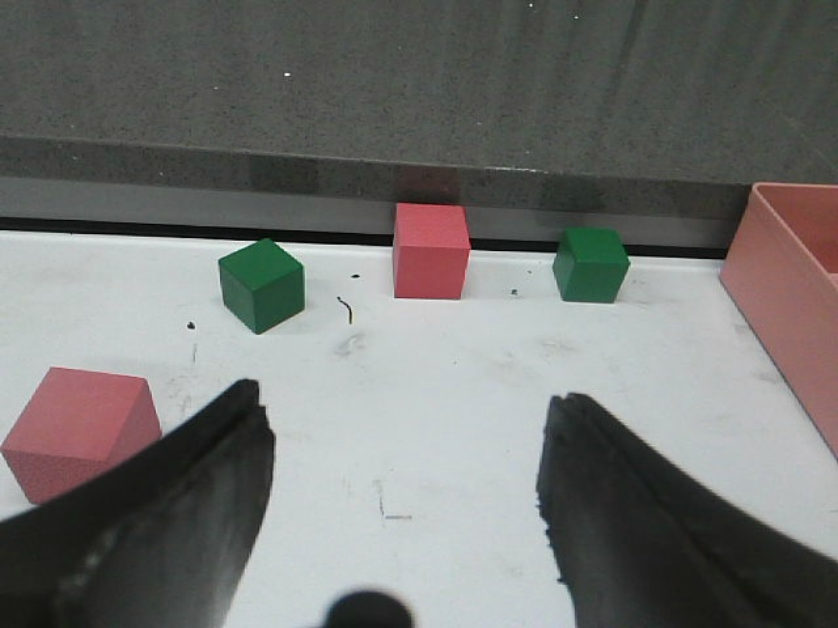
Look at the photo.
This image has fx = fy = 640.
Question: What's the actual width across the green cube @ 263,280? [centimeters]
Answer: 7.1 cm or so.

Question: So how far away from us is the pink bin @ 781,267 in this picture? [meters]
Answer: 0.534 m or so.

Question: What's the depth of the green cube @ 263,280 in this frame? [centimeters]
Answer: Estimated at 49.2 cm.

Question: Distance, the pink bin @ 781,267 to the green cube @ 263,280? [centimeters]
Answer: Just about 42.0 cm.

